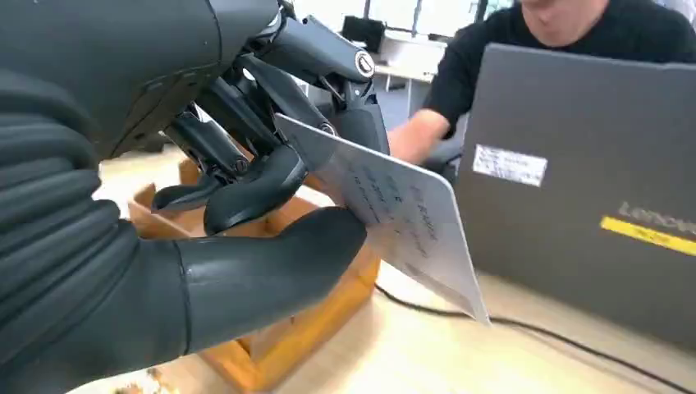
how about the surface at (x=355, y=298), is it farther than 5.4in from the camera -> Yep
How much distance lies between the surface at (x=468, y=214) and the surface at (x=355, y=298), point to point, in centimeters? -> I get 14.6cm.
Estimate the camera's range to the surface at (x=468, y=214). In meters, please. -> The surface at (x=468, y=214) sits about 0.372m away.
